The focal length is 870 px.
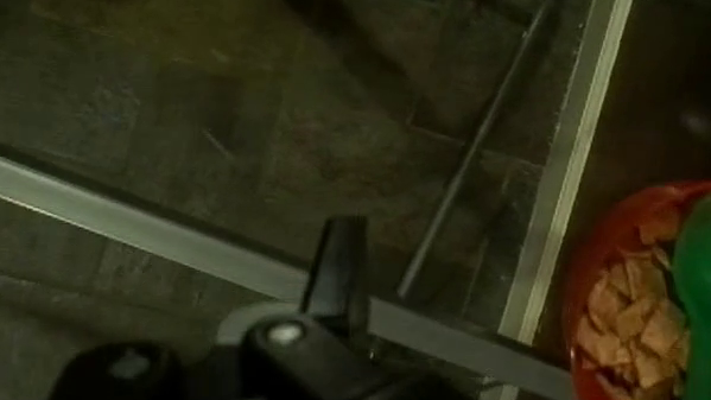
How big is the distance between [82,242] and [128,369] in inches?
41.38

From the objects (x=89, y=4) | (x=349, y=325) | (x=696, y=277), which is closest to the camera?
(x=349, y=325)

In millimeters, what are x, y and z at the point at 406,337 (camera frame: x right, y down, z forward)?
(22, 58, 373)

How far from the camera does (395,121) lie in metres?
1.108

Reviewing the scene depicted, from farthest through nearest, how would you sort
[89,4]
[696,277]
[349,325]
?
[89,4]
[696,277]
[349,325]

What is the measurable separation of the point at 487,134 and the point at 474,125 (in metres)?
0.022

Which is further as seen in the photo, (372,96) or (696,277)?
(372,96)

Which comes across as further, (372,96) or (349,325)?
(372,96)

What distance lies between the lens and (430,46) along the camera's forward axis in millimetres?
1084

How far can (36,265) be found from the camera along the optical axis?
3.666ft

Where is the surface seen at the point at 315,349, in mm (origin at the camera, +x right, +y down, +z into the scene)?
(-5, 19, 115)

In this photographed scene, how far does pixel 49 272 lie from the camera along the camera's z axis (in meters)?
1.122

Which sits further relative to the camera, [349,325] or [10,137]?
[10,137]

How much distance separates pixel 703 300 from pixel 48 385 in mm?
1001

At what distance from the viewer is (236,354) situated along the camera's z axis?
118 millimetres

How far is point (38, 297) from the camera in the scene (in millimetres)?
1129

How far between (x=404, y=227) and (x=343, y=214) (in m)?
0.081

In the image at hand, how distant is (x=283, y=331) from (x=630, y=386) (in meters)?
0.264

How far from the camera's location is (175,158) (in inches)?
43.32

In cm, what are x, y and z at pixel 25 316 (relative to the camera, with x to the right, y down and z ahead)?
(-40.3, 14.2, 113.4)

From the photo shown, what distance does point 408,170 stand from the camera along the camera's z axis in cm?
112.6

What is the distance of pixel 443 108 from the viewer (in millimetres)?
1107

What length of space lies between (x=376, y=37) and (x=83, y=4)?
34.4 cm
